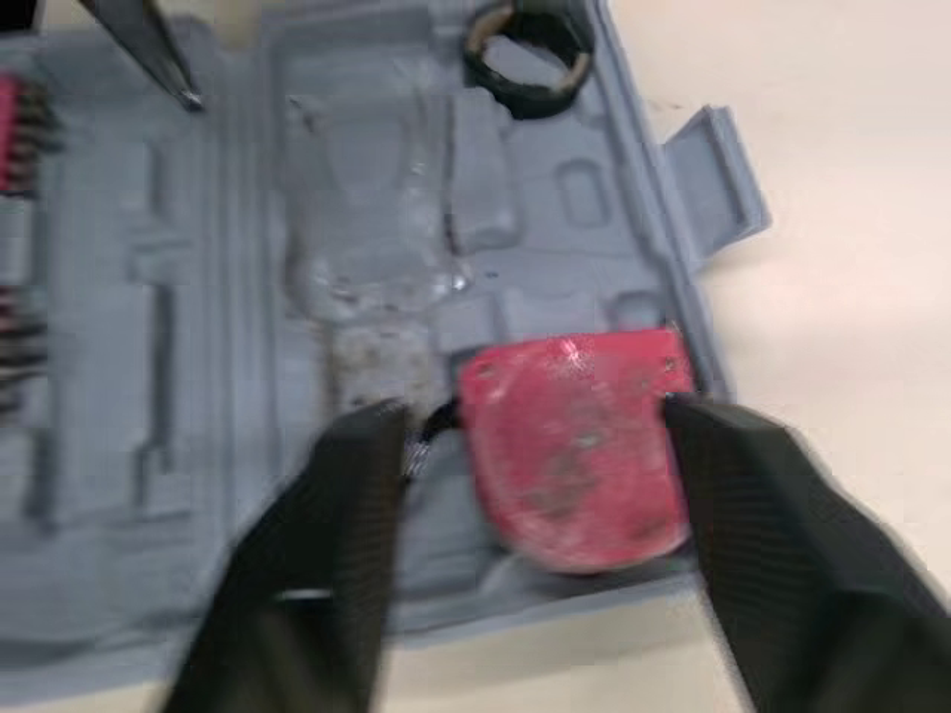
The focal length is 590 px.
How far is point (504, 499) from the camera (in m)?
0.138
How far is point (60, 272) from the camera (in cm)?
17.7
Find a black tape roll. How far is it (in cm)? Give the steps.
Position in the image: (553, 25)
Endpoints: (465, 59), (592, 59)
Span in pixels = 592 - 465 = 127 px
Actual span ~ 4.3 cm
Distance from the camera = focal length * actual span / span in pixels = 590 * 4.3 / 127 = 20.0 cm
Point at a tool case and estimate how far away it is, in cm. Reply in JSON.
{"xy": [186, 397], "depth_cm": 16.1}
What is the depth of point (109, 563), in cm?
14.9
